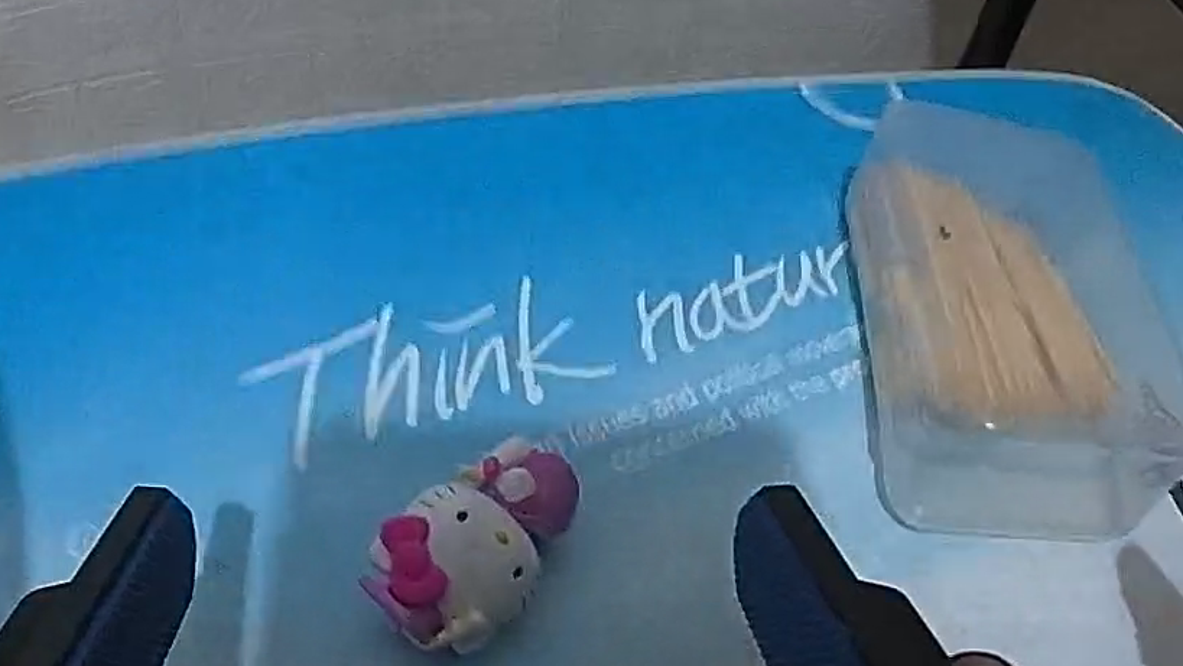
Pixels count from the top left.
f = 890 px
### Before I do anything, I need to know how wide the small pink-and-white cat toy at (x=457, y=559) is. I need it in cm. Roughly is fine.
2 cm

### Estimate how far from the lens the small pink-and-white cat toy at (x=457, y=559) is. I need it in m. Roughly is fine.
0.12 m

